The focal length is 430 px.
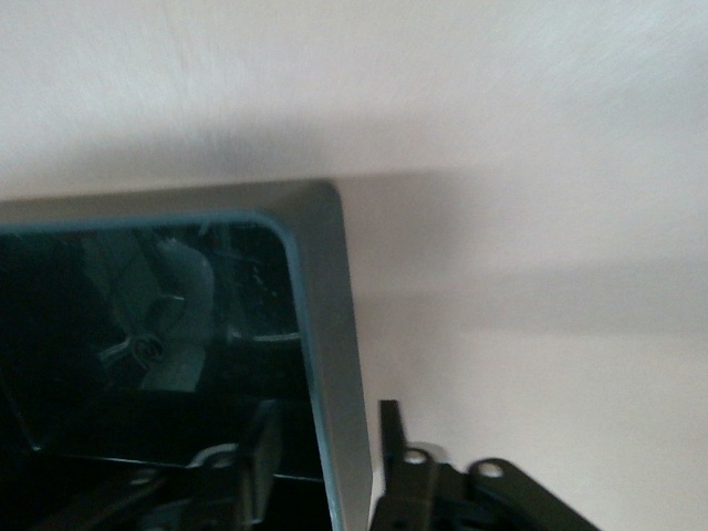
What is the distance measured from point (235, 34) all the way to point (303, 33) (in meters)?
0.036

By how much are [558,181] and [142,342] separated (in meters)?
0.265

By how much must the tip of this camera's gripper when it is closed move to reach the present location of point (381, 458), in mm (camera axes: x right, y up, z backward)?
(27, -69, -123)

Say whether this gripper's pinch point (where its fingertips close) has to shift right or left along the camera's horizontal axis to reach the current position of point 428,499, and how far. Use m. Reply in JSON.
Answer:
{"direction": "right", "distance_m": 0.027}

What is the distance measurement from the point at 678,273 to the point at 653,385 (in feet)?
0.226

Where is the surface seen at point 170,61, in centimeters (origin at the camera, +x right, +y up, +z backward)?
(-9.7, 10.7, -22.0)

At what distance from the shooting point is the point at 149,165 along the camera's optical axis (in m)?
0.246

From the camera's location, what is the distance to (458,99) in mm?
205

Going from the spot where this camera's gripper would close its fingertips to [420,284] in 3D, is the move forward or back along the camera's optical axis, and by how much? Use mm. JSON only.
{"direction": "forward", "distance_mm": 82}

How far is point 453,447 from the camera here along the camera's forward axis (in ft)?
0.931

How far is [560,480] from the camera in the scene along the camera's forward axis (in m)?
0.277

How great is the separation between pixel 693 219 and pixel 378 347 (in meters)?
0.177

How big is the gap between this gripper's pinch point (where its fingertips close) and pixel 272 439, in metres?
0.024

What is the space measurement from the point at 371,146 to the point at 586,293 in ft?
0.457

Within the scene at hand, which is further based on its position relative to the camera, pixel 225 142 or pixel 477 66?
pixel 225 142

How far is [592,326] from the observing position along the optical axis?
0.235 m

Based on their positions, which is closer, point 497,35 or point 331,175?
point 497,35

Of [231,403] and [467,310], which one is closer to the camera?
[467,310]

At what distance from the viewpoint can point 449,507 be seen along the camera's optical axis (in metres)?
0.104

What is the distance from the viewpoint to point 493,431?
0.897 feet

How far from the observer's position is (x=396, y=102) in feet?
0.693

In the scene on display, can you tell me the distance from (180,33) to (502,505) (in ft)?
0.794

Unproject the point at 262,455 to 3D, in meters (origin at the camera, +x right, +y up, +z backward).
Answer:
(-0.029, -0.058, -0.132)

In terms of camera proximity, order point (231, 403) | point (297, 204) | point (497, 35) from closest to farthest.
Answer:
point (297, 204), point (497, 35), point (231, 403)

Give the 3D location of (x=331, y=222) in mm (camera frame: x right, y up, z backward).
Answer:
(-12, 20, -195)

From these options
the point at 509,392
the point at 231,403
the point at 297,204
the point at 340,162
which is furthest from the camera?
the point at 231,403

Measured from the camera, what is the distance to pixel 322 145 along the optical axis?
226mm
